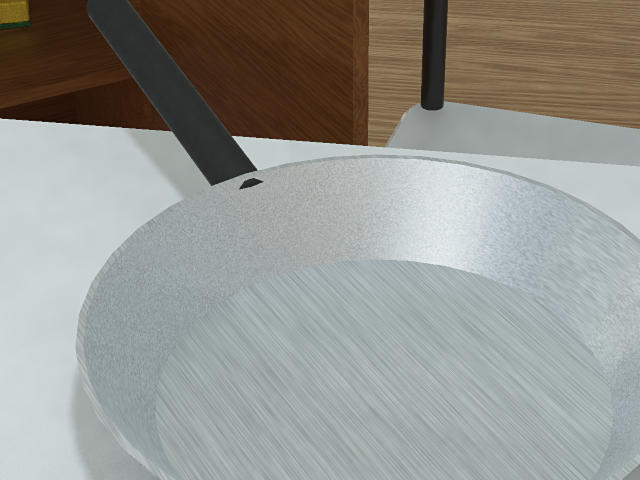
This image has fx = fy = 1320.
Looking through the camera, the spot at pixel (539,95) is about 257.4 cm away.
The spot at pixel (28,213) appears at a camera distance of 66.2 cm.
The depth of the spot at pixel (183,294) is 57.8 cm.
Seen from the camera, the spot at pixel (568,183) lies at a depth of 67.7 cm.
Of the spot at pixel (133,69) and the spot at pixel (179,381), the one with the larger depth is the spot at pixel (133,69).
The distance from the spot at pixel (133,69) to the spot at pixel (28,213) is 9.0 cm.
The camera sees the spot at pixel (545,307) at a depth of 58.5 cm.
